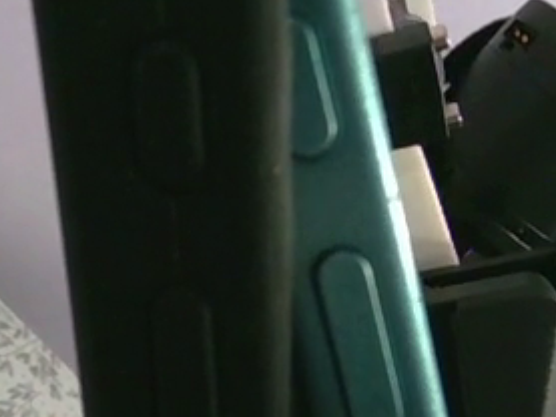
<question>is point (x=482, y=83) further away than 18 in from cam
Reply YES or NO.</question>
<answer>NO</answer>
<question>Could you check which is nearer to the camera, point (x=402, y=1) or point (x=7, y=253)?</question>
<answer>point (x=402, y=1)</answer>
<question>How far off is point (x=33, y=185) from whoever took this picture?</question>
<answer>approximately 29.5 in</answer>
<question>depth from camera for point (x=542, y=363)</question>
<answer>approximately 6.2 in</answer>
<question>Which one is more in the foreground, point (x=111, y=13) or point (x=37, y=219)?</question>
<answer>point (x=111, y=13)</answer>
